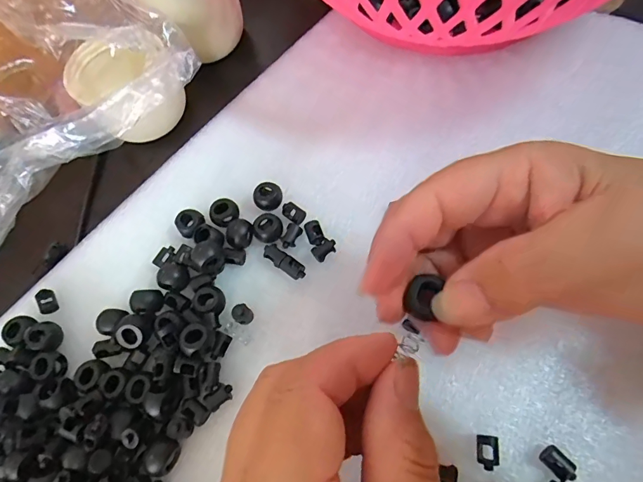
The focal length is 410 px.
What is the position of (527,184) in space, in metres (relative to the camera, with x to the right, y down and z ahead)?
(0.072, -0.019, 0.141)

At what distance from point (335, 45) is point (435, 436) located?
0.27m

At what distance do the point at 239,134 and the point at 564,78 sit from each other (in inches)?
8.60

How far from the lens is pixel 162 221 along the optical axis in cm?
26.5

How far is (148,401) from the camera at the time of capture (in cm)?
20.3

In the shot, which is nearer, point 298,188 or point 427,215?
point 427,215

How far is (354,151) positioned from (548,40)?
0.15 m

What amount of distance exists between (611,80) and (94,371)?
1.172 ft

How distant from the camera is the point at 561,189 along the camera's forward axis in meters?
0.14

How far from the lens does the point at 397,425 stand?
0.392ft

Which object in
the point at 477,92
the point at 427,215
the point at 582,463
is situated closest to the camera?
the point at 427,215

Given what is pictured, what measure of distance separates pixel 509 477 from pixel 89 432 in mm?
201

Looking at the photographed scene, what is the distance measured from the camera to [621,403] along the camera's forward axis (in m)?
0.20

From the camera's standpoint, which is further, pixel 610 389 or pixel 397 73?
pixel 397 73

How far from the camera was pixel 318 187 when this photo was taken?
0.856 ft

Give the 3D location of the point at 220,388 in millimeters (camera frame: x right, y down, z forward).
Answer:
(-53, 77, 213)

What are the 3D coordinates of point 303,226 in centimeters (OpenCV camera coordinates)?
(-1.1, -0.9, 24.6)

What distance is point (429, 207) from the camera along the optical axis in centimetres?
14.2

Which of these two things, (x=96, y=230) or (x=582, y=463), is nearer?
(x=582, y=463)

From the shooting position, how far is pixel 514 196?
0.14 meters

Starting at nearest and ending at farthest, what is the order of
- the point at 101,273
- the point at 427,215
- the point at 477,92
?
the point at 427,215
the point at 101,273
the point at 477,92

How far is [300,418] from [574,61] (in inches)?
11.22

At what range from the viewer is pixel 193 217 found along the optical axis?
0.25 m
